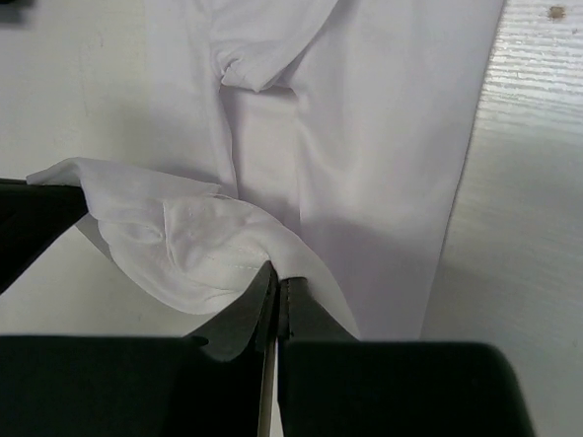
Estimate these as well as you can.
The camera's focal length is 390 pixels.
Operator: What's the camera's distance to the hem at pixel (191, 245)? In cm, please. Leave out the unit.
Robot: 19.4
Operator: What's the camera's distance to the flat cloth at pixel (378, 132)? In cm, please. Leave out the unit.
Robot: 21.2
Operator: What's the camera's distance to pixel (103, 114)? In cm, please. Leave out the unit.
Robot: 33.4
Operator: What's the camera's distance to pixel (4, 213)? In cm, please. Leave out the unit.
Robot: 19.8
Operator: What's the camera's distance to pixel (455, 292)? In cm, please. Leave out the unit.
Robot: 20.7
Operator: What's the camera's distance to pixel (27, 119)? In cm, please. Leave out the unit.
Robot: 40.0
